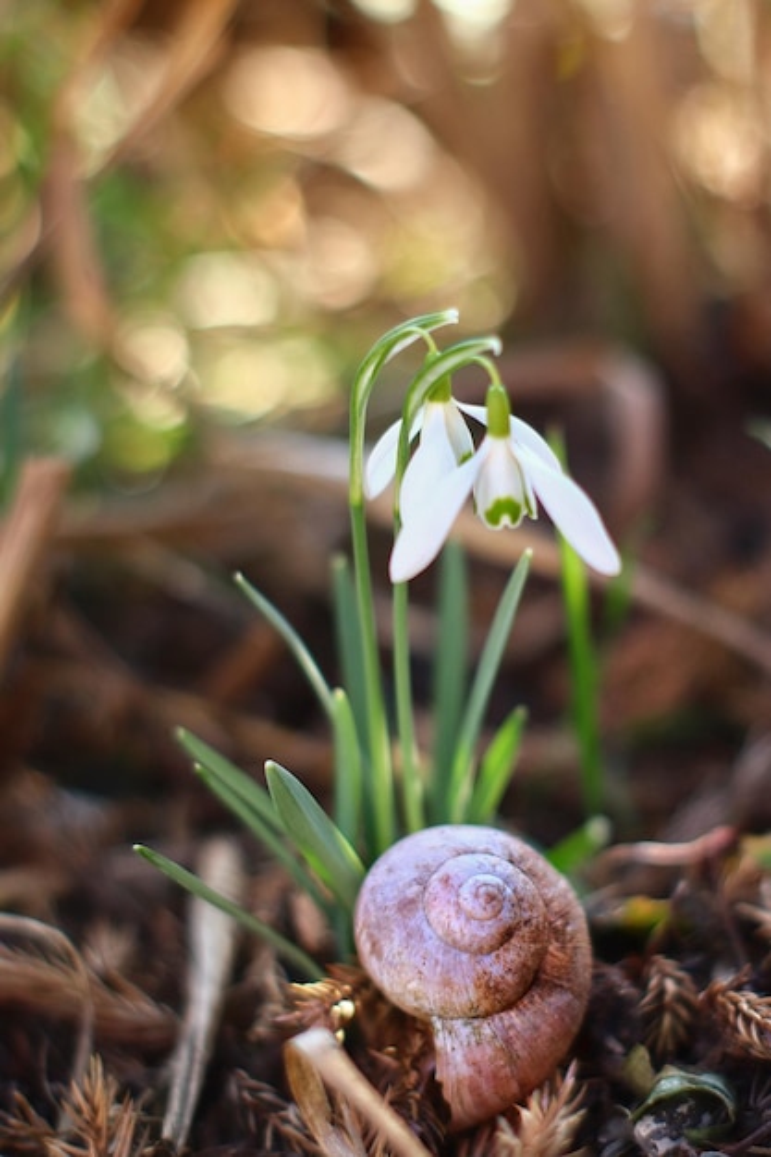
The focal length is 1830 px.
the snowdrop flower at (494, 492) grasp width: 2.4 cm
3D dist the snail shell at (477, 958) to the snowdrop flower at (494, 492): 6.4 cm
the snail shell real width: 3.9 cm
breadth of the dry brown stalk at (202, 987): 0.6 cm
